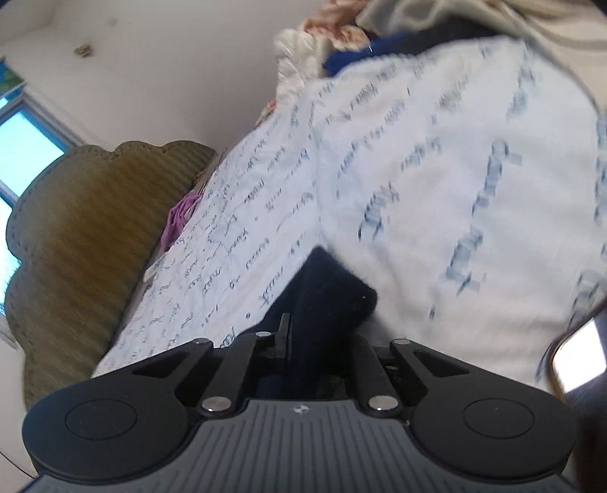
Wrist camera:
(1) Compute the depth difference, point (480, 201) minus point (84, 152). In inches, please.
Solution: Around -41.2 inches.
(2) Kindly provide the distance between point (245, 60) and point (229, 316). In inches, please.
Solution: Around 68.5 inches.
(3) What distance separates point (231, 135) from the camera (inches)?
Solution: Around 73.7 inches.
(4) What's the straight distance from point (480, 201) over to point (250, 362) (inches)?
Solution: Around 4.9 inches.
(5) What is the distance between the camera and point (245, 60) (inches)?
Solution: Around 56.3 inches.
